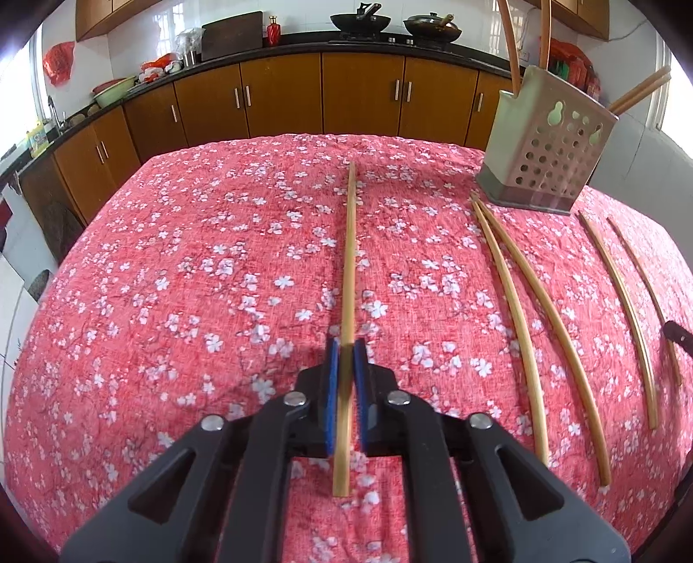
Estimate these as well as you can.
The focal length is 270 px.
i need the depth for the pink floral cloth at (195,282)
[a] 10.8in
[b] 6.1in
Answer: b
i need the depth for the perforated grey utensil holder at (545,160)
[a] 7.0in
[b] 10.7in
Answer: a
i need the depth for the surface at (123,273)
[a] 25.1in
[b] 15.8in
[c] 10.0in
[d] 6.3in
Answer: d
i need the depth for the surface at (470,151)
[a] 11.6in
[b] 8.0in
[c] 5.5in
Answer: a
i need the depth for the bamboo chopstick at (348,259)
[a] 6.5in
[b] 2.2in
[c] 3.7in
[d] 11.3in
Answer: a
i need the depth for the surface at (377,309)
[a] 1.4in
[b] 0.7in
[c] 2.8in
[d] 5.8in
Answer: d
